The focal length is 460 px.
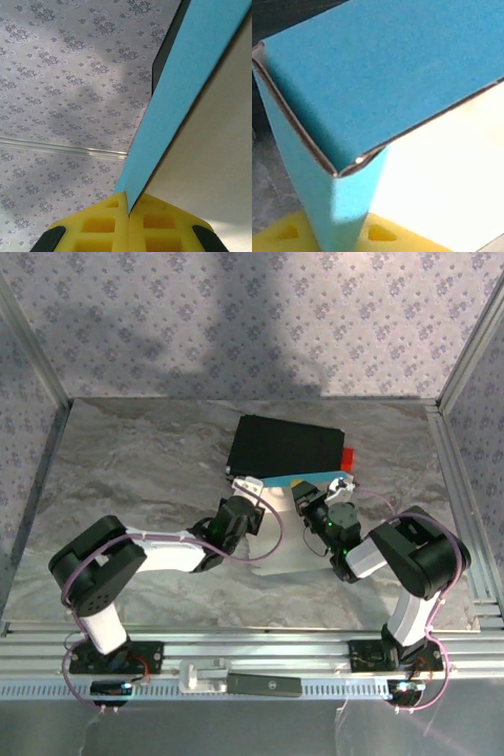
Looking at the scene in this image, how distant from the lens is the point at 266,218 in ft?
0.629

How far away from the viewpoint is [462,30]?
0.228 ft

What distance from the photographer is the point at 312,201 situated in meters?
0.075

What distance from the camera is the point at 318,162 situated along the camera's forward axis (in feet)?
0.204

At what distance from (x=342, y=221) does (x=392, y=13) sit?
0.033 meters

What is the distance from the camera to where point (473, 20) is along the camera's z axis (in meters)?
0.071

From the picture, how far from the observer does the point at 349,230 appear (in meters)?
0.070

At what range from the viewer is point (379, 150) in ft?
0.204

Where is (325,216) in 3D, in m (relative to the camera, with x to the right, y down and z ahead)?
(-0.008, 0.013, 0.070)

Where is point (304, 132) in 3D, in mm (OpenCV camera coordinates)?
(-10, 1, 64)

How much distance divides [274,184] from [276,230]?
120 millimetres

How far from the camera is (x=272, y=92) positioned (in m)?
0.068

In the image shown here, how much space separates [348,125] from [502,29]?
28 mm

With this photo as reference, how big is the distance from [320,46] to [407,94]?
1.5cm

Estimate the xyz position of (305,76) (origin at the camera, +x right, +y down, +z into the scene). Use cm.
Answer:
(-1.1, -0.7, 6.5)

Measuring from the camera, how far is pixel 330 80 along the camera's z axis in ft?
0.214

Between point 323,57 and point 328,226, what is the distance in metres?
0.025
